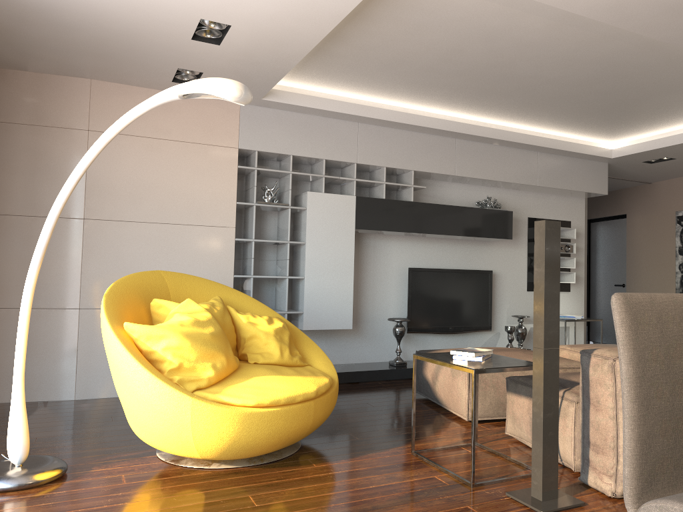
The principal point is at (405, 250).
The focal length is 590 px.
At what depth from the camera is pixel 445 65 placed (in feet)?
15.2

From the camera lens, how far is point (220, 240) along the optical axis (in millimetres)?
5046

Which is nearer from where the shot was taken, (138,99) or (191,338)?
(191,338)

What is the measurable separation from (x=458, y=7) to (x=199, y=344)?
2.52 meters

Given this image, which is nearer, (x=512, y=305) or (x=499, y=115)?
(x=499, y=115)

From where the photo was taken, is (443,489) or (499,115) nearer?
(443,489)

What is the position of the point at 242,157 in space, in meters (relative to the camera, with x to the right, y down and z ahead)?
(-1.54, -0.87, 5.52)

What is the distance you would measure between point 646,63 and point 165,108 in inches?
153

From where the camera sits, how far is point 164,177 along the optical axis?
4.85m

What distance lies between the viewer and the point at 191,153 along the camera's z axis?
195 inches

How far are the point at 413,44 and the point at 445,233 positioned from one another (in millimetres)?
2332

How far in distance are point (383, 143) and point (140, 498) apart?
4.02 meters

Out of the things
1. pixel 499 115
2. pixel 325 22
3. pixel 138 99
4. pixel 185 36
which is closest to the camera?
pixel 325 22

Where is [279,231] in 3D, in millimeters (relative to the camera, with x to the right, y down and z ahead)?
(-1200, -182, 5577)

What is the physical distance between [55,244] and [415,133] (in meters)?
3.37

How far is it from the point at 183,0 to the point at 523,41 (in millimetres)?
2252

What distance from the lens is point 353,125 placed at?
5683mm

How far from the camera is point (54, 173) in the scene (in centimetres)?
450

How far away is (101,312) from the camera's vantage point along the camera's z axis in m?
2.90

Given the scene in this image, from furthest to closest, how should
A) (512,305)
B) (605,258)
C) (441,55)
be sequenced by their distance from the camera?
(605,258) > (512,305) > (441,55)

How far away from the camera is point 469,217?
6308mm

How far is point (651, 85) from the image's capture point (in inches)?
197

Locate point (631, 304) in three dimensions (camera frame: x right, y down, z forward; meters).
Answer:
(0.61, 0.15, 1.58)
